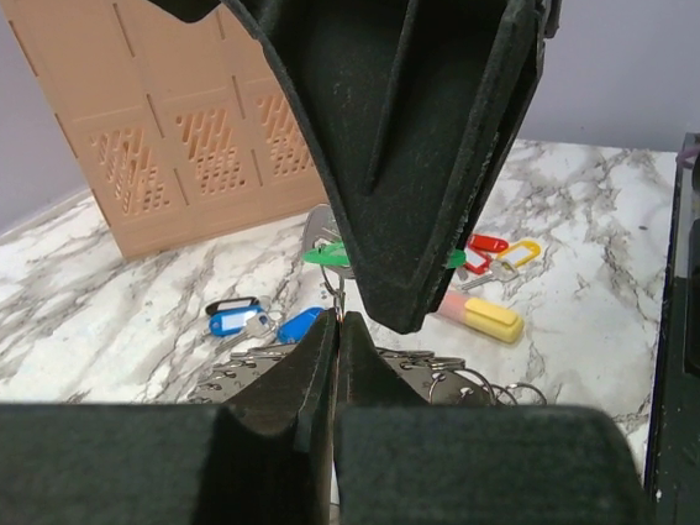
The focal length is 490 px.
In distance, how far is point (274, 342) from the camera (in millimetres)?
394

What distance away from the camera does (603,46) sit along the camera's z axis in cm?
56.3

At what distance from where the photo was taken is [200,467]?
35 mm

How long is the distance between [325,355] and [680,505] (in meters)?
0.258

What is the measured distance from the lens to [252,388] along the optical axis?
8.9cm

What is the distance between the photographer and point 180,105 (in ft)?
1.517

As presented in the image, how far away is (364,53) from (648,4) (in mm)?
564

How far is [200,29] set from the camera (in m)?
0.433

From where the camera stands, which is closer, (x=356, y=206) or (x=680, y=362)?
(x=356, y=206)

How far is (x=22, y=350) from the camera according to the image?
431mm

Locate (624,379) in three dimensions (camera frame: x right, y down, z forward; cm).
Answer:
(18.6, 8.0, 32.1)

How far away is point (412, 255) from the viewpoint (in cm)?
11.9

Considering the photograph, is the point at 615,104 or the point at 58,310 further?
the point at 615,104

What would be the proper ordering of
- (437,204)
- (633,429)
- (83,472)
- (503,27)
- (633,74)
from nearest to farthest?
(83,472)
(503,27)
(437,204)
(633,429)
(633,74)

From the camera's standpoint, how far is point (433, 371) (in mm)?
319

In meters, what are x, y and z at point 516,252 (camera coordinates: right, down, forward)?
(0.156, -0.009, 0.448)

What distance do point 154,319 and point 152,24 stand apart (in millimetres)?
259

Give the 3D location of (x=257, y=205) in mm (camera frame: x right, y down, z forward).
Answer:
(-103, -63, 542)

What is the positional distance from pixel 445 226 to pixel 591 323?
30.7 centimetres

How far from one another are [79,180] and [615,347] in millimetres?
717

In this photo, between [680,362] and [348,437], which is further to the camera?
[680,362]

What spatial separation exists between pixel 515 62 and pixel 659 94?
0.589 meters

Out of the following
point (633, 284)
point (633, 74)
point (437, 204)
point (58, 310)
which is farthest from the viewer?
point (633, 74)
